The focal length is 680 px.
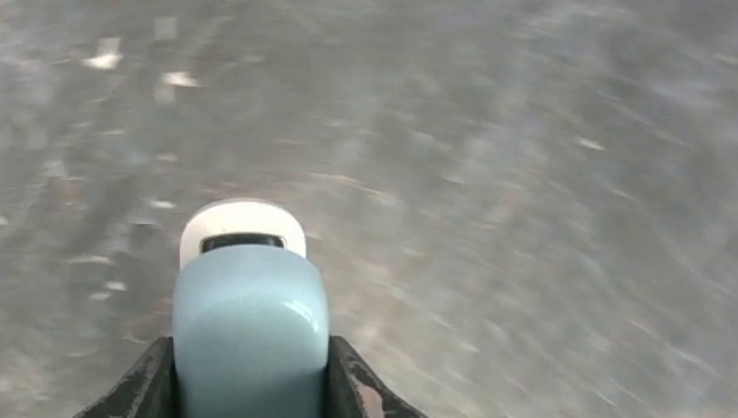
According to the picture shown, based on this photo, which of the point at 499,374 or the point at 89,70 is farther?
the point at 499,374

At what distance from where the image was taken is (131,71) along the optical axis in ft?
0.725

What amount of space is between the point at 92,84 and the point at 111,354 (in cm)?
8.9

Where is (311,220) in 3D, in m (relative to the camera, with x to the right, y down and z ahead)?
(-0.021, 0.004, 0.240)

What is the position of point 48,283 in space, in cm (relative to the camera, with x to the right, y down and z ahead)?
(-10.4, 2.4, 20.8)

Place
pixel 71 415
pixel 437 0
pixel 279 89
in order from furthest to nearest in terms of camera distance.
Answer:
1. pixel 437 0
2. pixel 279 89
3. pixel 71 415

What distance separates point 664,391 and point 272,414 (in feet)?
0.726

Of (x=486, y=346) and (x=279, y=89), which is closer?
(x=279, y=89)

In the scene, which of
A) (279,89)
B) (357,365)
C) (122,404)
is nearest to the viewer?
(122,404)

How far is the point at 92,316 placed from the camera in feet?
0.696

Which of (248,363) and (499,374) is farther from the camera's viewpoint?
(499,374)

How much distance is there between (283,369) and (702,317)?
0.235 metres

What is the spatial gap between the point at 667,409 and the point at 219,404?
0.232 meters

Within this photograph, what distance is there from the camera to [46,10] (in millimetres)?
212

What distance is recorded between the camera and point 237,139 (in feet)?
0.763

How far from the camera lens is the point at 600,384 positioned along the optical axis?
0.279 meters

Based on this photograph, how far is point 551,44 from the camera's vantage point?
277 millimetres

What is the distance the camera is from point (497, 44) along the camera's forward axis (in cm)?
26.9

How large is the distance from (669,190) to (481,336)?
3.90 inches

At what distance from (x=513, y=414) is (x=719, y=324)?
99 mm

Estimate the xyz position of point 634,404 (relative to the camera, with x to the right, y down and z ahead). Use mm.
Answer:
(104, 78, 285)

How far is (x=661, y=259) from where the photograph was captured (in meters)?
0.292

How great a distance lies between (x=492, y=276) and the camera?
0.265m
